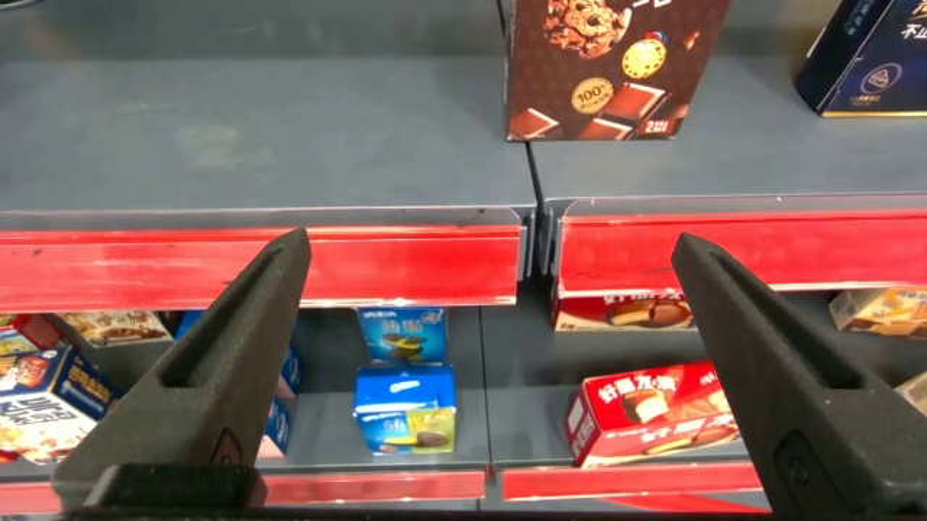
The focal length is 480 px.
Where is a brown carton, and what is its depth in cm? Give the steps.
Pixel: (616, 65)
Endpoints: (507, 70), (703, 70)
Size in the image = 703 - 507 = 196 px
Actual size ≈ 9.1 cm
Depth = focal length · actual size / size in the image = 480 · 9.1 / 196 = 22.3 cm
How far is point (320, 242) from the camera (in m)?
0.220
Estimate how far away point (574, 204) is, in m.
0.221
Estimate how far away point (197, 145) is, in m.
0.249
